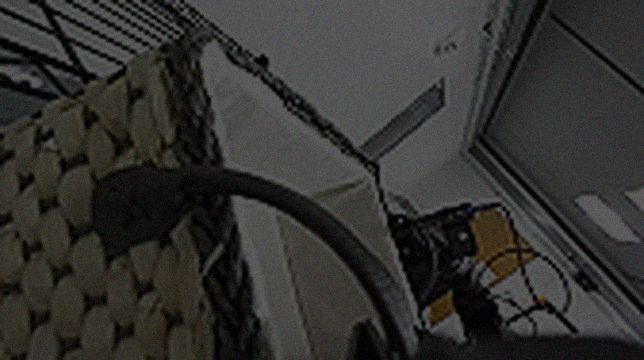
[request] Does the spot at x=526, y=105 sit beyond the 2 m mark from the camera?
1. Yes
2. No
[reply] 1. Yes
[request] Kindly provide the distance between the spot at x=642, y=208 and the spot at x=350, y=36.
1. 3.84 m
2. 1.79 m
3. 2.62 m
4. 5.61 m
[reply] 3. 2.62 m
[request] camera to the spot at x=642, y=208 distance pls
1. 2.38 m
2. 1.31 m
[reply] 1. 2.38 m
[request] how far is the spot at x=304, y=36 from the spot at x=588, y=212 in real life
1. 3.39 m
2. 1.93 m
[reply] 1. 3.39 m
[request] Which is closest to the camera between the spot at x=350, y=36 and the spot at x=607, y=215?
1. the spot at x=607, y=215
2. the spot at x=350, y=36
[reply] 2. the spot at x=350, y=36
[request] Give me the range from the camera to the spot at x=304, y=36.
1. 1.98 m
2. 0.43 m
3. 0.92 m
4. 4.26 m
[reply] 3. 0.92 m
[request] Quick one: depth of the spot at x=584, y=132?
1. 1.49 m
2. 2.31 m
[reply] 2. 2.31 m
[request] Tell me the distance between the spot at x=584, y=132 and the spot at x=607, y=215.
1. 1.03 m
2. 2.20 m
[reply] 1. 1.03 m
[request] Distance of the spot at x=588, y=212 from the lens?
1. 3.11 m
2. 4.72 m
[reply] 1. 3.11 m
